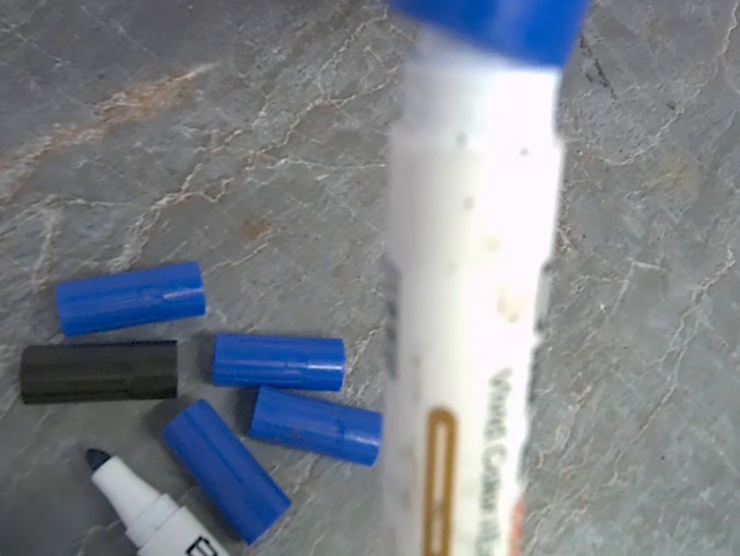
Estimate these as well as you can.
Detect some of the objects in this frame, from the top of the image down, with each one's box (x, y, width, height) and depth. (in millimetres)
- blue marker cap: [56, 263, 151, 74], 162 mm
- blue marker cap: [213, 335, 133, 57], 171 mm
- black marker cap: [18, 340, 160, 64], 157 mm
- blue marker cap: [251, 387, 132, 80], 169 mm
- blue marker cap: [162, 401, 128, 143], 155 mm

